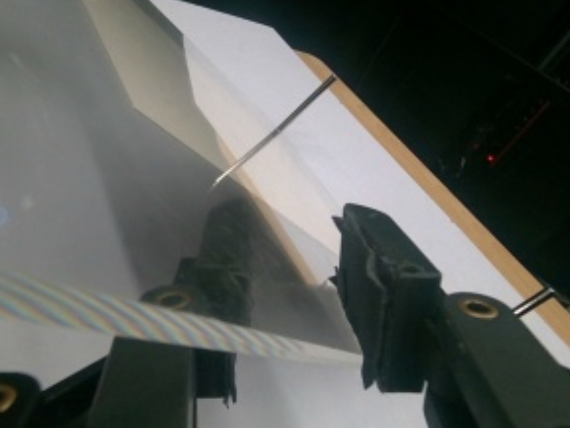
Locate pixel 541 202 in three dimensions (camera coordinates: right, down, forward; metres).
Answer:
(0.941, -0.043, 1.652)

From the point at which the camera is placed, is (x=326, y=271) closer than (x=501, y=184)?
Yes

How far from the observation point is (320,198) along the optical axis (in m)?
0.331

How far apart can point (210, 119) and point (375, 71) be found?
1294 mm

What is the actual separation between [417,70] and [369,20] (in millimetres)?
276

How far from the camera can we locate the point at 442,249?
1.199ft

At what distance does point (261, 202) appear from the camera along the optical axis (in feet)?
0.956

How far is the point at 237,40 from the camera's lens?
51.6 cm

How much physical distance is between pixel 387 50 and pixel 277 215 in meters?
1.351

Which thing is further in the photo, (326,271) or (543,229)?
(543,229)

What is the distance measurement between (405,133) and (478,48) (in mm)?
507

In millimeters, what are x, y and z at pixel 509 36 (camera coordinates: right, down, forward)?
(823, -654, 1638)

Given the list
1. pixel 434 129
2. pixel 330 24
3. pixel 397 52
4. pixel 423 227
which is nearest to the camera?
pixel 423 227

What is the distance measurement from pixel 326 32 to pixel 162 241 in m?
1.223

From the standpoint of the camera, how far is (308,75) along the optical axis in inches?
21.21

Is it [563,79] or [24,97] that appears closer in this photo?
[24,97]

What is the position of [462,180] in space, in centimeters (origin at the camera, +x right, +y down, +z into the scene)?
(77.9, -14.8, 195.9)

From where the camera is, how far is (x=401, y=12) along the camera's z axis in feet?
4.615

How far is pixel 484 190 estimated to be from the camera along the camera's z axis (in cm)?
192.2

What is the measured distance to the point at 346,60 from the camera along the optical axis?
141.9 cm

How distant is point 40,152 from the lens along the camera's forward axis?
0.739ft

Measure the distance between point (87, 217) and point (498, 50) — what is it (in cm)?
118.9

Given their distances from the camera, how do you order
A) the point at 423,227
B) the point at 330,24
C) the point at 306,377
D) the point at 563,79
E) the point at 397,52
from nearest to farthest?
the point at 306,377 < the point at 423,227 < the point at 330,24 < the point at 397,52 < the point at 563,79
